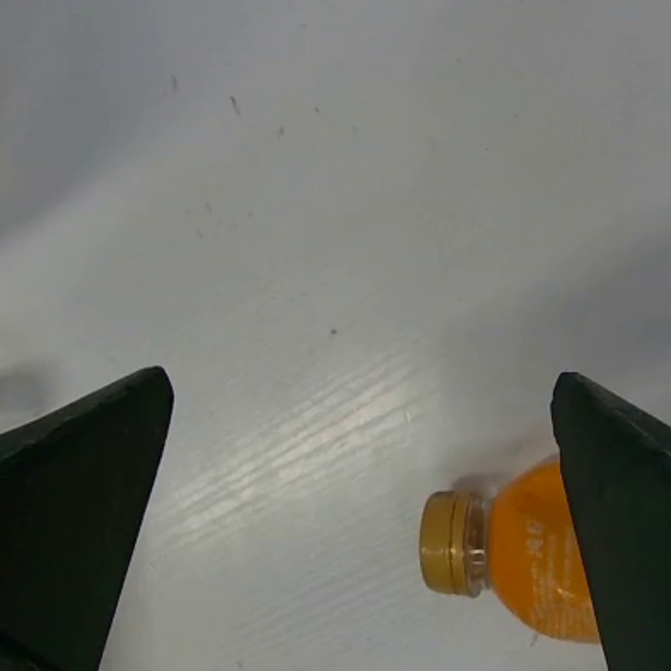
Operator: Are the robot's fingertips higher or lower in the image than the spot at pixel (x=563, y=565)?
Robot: higher
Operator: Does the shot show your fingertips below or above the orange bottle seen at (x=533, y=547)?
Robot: above
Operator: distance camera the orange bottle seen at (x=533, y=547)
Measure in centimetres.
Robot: 23
